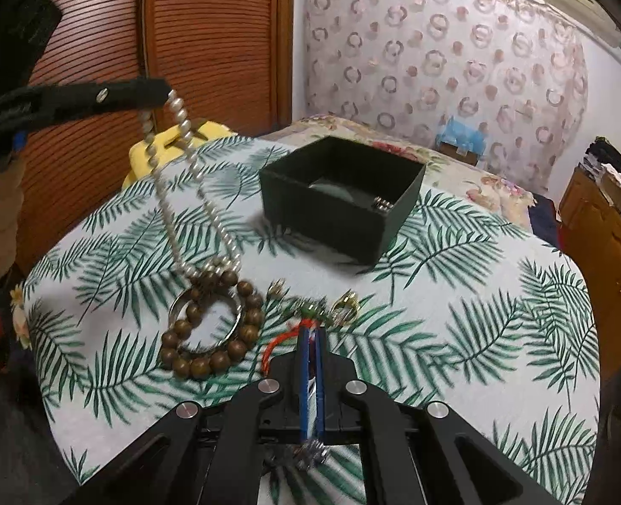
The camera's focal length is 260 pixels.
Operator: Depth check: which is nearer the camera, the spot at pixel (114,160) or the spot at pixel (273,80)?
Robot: spot at pixel (114,160)
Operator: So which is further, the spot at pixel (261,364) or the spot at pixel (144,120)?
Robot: spot at pixel (261,364)
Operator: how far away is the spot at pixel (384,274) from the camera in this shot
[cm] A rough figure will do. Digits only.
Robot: 22
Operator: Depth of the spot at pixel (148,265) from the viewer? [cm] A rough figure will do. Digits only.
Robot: 22
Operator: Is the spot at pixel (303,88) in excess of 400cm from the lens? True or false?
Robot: false
